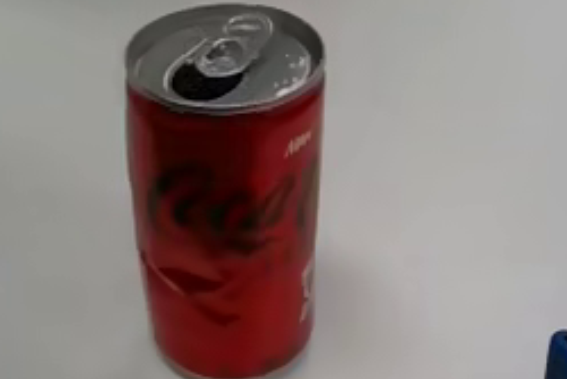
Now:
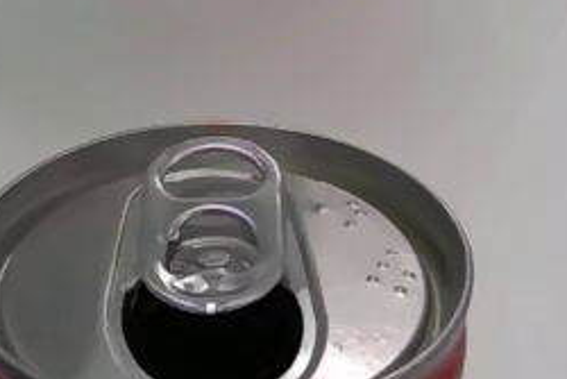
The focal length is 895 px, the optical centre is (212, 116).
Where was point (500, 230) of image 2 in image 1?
[382, 72]
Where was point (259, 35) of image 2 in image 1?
out of view
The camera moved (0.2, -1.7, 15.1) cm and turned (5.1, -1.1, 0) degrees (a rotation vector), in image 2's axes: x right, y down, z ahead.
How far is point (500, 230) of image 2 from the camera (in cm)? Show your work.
Match in image 1: (382, 72)
Lens distortion: small
Without the rotation = (382, 72) rotated by (-5.1, 1.1, 0) degrees = (400, 152)
Parallax in x = 400 - 500 = -100 px
Pixels from centre = 400 - 212 = 188 px
Depth = (focal length * move right - pixels from centre * move ahead) / parallax = (895 * 0.2 - 188 * 15.1) / (-100) = (179 - 2838.8) / (-100) = -2659.8 / (-100) = 26.6 cm
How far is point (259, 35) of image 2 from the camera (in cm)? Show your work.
Match in image 1: out of view, so can't triangulate
Estimated depth ≈ 38.9 cm
